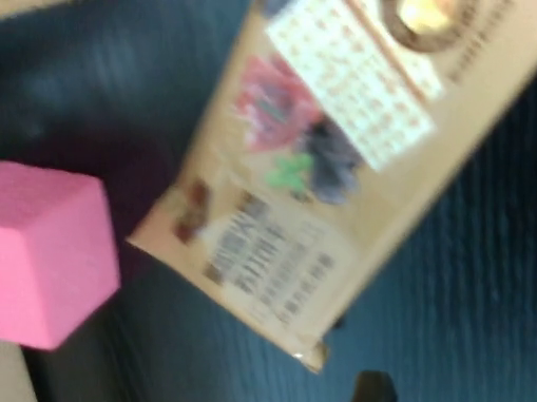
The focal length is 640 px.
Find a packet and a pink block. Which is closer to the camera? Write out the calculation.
Packet: pixel (350, 106), depth: about 12.6 cm
Pink block: pixel (59, 274), depth: about 16.8 cm
Comparison: 12.6 < 16.8
Closer: packet
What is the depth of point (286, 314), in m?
0.16
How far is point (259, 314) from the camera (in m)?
0.16
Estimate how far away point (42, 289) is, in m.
0.16
